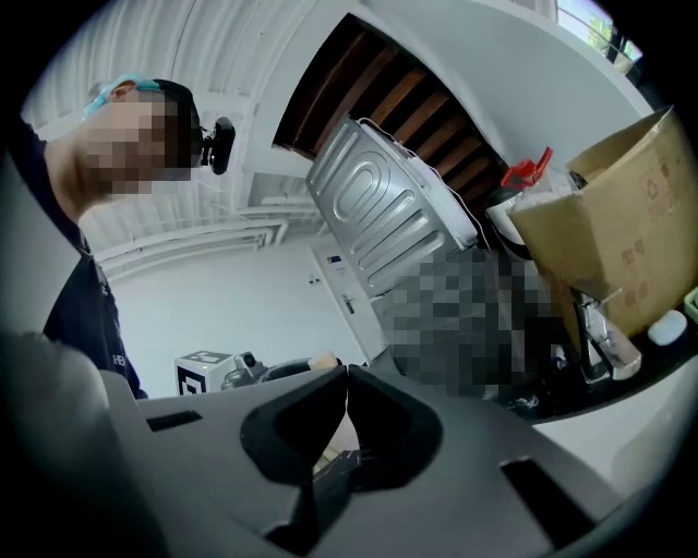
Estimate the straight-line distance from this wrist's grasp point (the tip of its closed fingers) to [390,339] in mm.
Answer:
727

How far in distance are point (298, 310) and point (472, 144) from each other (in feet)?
8.781

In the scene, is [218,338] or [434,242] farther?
[218,338]

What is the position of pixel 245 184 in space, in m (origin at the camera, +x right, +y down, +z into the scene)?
(-0.986, -0.893, 1.275)

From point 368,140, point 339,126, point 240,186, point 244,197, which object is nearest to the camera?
point 368,140

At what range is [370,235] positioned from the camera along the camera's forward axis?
69.7 centimetres

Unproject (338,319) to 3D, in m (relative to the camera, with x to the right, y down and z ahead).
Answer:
(-0.167, 0.580, 2.290)

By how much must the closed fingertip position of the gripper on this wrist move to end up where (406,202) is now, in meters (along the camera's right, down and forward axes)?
(0.212, -0.336, 0.448)

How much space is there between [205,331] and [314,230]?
2.160 m

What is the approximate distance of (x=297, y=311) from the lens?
79.85 inches

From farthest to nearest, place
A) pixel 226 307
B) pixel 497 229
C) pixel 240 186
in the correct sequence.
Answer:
1. pixel 226 307
2. pixel 240 186
3. pixel 497 229

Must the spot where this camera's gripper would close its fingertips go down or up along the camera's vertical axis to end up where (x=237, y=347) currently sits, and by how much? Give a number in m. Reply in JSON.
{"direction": "down", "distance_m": 0.679}

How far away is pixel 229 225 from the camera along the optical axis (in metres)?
1.532

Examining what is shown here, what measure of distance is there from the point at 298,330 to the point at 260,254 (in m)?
1.139

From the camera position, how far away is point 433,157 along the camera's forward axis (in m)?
1.290

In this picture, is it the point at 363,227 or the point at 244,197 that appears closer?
the point at 363,227

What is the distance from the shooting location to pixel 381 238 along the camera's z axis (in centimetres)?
66.4

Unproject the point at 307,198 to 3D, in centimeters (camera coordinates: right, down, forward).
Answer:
(-52.9, -98.0, 185.4)

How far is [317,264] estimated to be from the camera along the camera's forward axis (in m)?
2.492

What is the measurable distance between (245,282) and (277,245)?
0.718m

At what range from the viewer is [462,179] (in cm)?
142.0

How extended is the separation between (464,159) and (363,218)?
1505 millimetres

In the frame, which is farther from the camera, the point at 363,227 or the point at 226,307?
the point at 226,307

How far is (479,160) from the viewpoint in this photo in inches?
48.85

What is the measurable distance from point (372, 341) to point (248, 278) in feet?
6.450

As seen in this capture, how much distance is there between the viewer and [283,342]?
1772 millimetres

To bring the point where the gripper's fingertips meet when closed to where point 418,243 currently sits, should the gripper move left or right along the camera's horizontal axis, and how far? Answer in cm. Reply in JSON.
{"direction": "right", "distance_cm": 25.3}
